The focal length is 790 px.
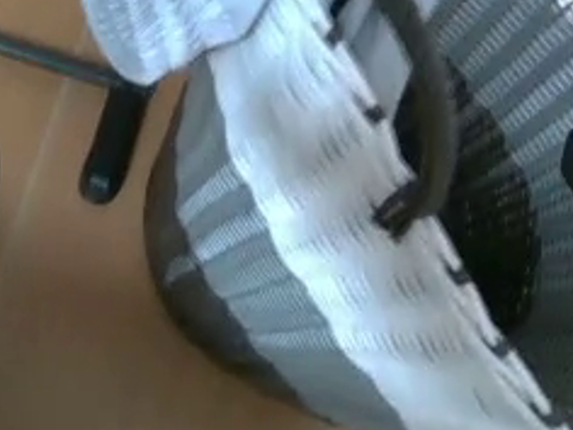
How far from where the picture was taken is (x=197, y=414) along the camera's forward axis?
29.01 inches

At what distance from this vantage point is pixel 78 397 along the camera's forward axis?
707mm

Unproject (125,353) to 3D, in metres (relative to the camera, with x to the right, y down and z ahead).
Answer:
(-0.150, 0.128, 0.727)

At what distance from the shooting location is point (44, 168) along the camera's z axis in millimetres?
736

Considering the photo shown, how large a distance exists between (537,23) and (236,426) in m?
0.442

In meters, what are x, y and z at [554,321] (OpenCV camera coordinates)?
(0.212, 0.085, 0.650)

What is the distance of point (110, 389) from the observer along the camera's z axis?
717 millimetres

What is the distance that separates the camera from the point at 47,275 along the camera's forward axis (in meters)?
0.719

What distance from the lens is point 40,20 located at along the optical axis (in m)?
0.762

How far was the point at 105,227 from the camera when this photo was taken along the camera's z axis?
744mm

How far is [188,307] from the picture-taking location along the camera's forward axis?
67.1cm

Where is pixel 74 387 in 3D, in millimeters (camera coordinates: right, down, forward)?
(-192, 155, 707)

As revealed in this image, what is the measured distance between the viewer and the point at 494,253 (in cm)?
72.1
